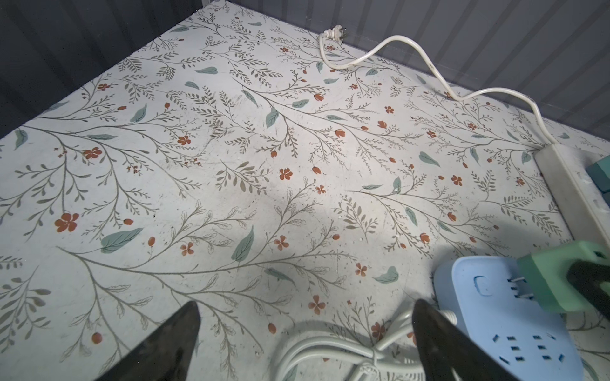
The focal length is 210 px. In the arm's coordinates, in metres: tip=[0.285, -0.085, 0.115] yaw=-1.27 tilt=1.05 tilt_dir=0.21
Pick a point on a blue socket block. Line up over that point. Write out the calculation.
Blue socket block: at (515, 329)
Going straight down, the gripper lands at: (283, 326)
Gap right in the picture ≈ 0.193 m
Gap up in the picture ≈ -0.004 m
Picture right, in the arm's axes = (cos(yaw), sin(yaw)) = (cos(-1.27), sin(-1.27)) = (0.296, -0.955)
Picture up, in the arm's axes = (-sin(yaw), cos(yaw)) = (0.955, 0.296)
Move = gap right × picture right + gap up × picture up = 0.193 × (0.296, -0.955) + (-0.004) × (0.955, 0.296) = (0.053, -0.185) m
Goal = tip + move = (0.285, -0.085) + (0.053, -0.185) = (0.338, -0.270) m
Length of the move = √(0.053² + (-0.185)²) = 0.192 m
Already lined up (within 0.02 m)? 0.192 ≥ 0.02, so no
